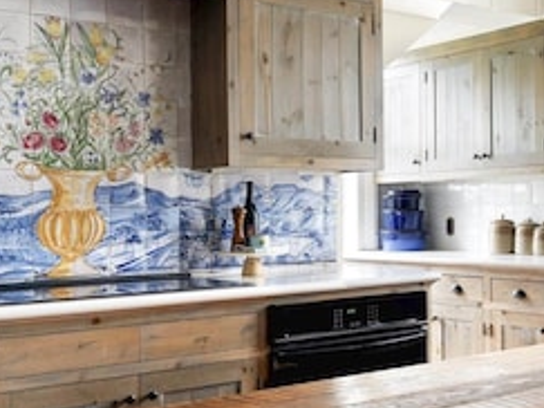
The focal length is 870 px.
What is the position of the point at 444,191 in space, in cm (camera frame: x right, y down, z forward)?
(112, -8, 551)

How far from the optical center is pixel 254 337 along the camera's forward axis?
320 centimetres

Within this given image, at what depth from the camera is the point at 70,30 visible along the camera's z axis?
11.7 ft

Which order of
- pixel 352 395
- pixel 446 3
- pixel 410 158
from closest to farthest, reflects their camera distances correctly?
pixel 352 395 < pixel 446 3 < pixel 410 158

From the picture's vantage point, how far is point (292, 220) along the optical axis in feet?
13.4

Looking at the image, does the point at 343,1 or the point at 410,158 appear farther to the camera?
the point at 410,158

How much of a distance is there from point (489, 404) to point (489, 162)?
314 centimetres

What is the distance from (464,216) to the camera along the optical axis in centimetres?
536

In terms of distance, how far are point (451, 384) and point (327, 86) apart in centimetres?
206

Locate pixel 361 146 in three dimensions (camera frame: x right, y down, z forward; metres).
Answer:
(0.40, -0.25, 3.81)

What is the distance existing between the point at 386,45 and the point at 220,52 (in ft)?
3.98

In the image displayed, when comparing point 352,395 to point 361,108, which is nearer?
point 352,395

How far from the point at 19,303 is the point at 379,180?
3238mm

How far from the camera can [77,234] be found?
3.54m

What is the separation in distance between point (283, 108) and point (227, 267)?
0.76 metres

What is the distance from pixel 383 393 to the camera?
1.82m

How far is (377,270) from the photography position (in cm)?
385

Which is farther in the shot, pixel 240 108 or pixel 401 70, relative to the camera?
pixel 401 70

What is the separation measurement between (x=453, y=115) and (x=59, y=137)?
7.70ft

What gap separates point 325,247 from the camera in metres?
4.19

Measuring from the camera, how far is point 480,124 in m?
4.73

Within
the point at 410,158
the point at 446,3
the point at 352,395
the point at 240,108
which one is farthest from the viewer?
the point at 410,158

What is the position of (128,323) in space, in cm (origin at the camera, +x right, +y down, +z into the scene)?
(-46, 40, 295)
